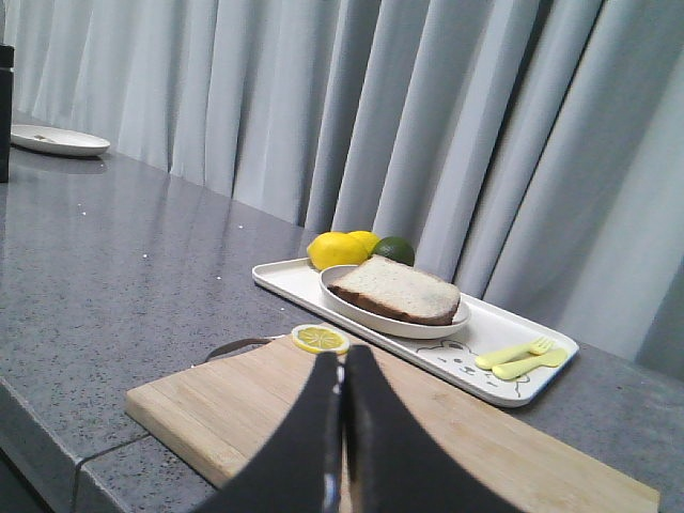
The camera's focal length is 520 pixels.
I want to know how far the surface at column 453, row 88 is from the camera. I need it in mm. About 861 millimetres from the camera.
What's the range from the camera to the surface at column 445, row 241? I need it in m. 0.849 metres or so.
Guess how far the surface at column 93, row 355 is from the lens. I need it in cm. Somewhere near 43.9 centimetres.
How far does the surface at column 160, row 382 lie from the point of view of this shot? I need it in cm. I'd estimate 39.1 centimetres.
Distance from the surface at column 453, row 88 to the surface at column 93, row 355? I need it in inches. It comes to 26.4 inches.
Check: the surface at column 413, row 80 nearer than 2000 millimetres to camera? Yes
